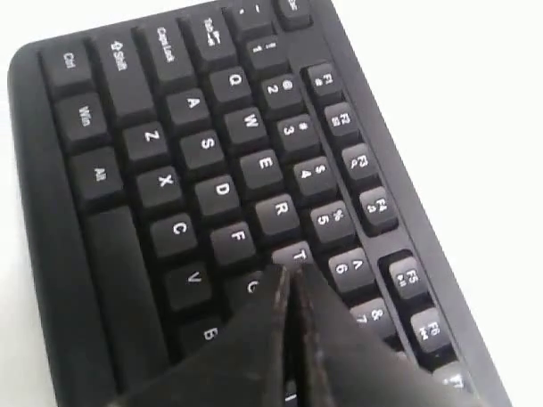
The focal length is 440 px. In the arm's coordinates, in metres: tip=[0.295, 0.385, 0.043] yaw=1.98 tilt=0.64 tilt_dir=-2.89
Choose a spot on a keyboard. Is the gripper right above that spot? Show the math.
Keyboard: pixel (178, 142)
Where the gripper would land: (275, 318)
Gap right in the image ≈ -0.038 m
Gap up in the image ≈ 0.066 m
Image right, in the arm's axes = (cos(yaw), sin(yaw)) = (cos(1.98), sin(1.98)) = (-0.398, 0.917)
Image up, in the arm's axes = (-sin(yaw), cos(yaw)) = (-0.917, -0.398)
Move = gap right * image right + gap up * image up = -0.038 * (-0.398, 0.917) + 0.066 * (-0.917, -0.398) = (-0.045, -0.061) m
Target = tip + move = (0.295, 0.385) + (-0.045, -0.061) = (0.250, 0.324) m
Length of the move = sqrt((-0.045)^2 + (-0.061)^2) = 0.076 m
Lined up (within 0.02 m)? 0.076 >= 0.02, so no
